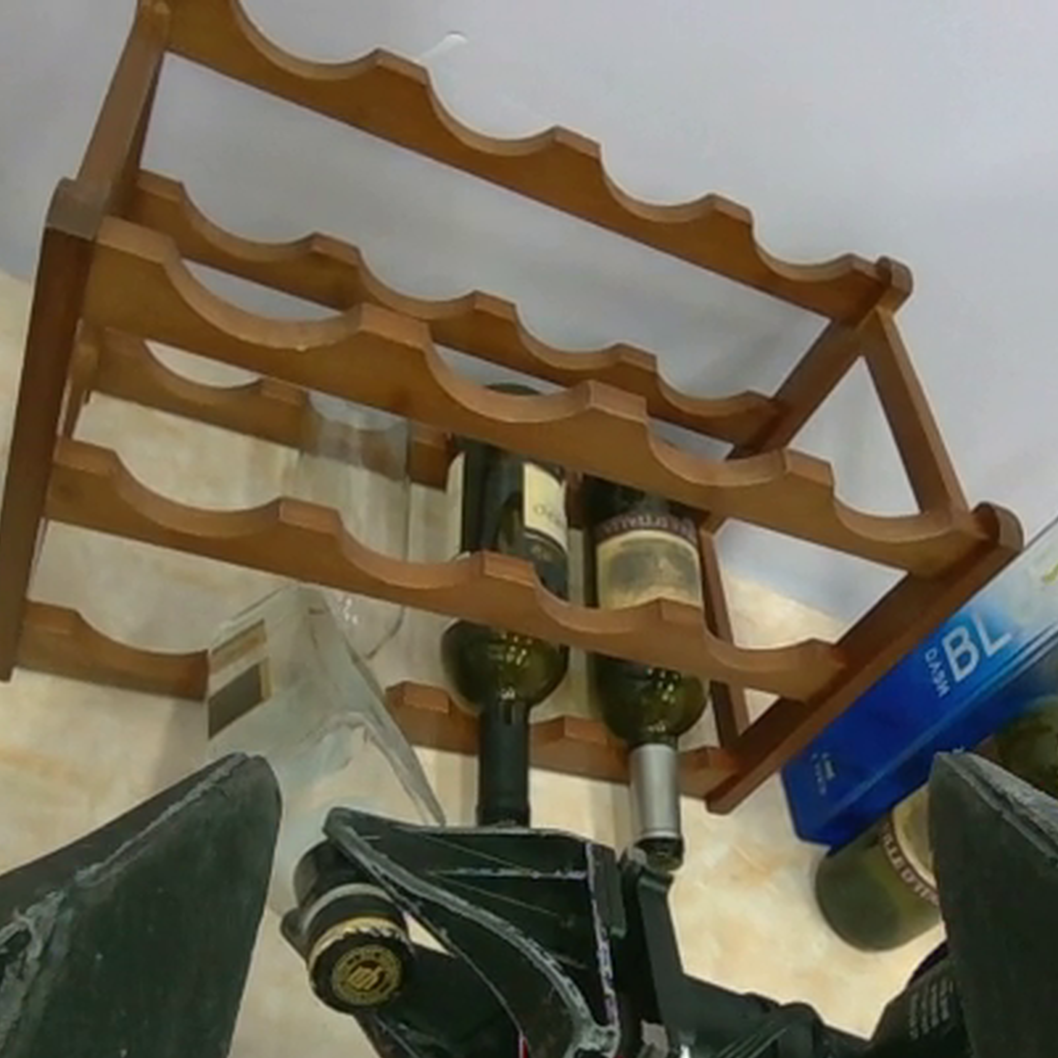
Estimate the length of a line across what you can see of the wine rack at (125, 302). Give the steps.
True size ≈ 42.8 cm
Edge pixels: (29, 323), (963, 496)
Apparent size = √((963 - 29)² + (496 - 323)²) = 950 px
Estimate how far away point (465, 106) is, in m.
0.645
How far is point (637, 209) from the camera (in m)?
0.626
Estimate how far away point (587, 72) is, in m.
0.628
